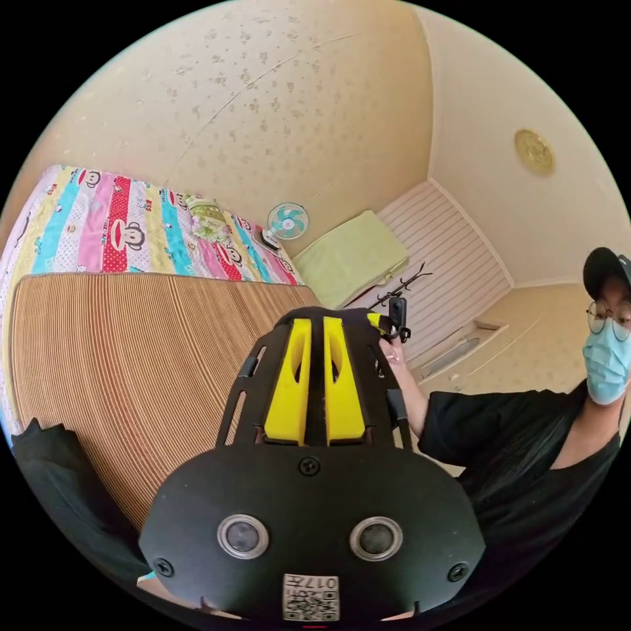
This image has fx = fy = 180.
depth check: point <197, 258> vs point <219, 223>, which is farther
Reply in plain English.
In this photo, of point <197, 258> and point <219, 223>, the more distant one is point <219, 223>.
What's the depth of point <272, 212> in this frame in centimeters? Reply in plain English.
Point <272, 212> lies at roughly 122.1 centimetres from the camera.
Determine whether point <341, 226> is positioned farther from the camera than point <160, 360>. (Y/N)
Y
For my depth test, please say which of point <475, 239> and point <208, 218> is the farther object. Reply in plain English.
Checking point <475, 239> against point <208, 218>, the farther from the camera turns out to be point <475, 239>.
